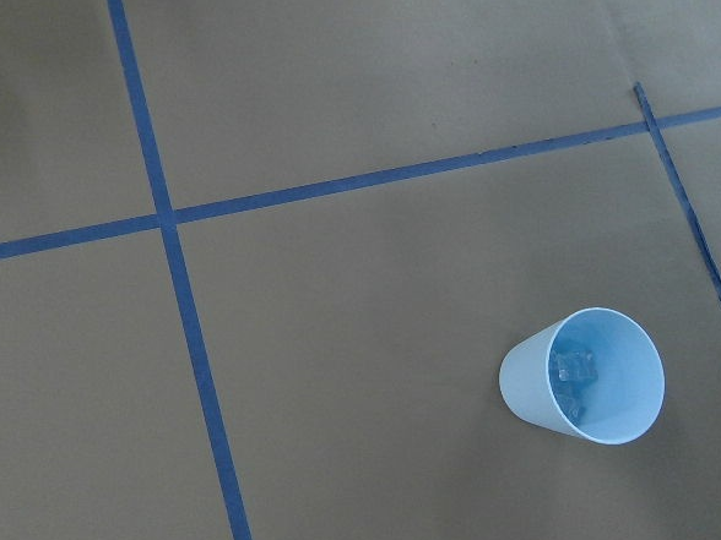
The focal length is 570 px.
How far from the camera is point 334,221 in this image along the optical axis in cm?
39.7

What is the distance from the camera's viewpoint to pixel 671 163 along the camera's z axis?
47.2 centimetres

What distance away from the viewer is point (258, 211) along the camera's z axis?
388 millimetres

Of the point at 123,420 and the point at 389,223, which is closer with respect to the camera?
the point at 123,420

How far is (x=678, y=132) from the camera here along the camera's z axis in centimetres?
48.2

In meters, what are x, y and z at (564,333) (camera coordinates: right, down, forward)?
(0.134, 0.042, 0.372)

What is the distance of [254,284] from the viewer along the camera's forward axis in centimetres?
37.5

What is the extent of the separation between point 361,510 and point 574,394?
0.16 meters

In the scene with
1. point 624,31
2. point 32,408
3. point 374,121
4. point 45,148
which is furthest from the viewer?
point 624,31

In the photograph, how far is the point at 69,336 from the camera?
0.34 metres

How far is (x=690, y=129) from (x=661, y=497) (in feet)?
1.00

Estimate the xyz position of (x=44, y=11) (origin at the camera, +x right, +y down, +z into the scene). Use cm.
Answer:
(-21.4, -17.5, 39.0)

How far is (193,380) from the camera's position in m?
0.35

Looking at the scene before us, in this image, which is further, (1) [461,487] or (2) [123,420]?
(1) [461,487]

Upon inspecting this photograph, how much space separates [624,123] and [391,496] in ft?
1.16

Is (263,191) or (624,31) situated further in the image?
(624,31)

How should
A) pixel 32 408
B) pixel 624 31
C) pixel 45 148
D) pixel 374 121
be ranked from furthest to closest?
pixel 624 31 → pixel 374 121 → pixel 45 148 → pixel 32 408

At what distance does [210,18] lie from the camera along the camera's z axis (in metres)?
0.42

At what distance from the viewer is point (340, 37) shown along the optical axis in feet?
1.43

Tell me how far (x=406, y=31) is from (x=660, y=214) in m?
0.25

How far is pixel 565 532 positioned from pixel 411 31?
0.38 meters

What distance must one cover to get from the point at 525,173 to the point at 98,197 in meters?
0.30

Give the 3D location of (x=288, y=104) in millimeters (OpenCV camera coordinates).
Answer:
(-51, -119, 412)
